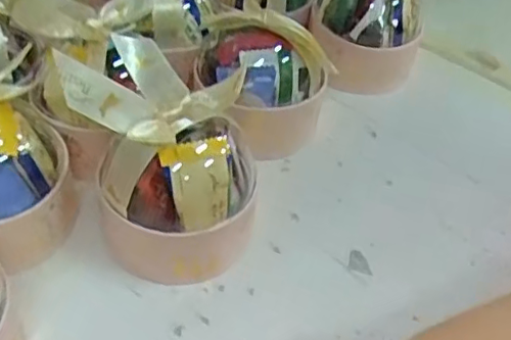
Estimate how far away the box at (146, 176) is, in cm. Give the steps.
Edge pixels: (149, 39), (151, 281)
Real size ~ 12.3 cm
Size in pixels = sqrt((151 - 149)**2 + (281 - 39)**2) = 242 px
Focal length ~ 620 px
Distance = focal length * real size / size in pixels = 620 * 12.3 / 242 = 31.5 cm
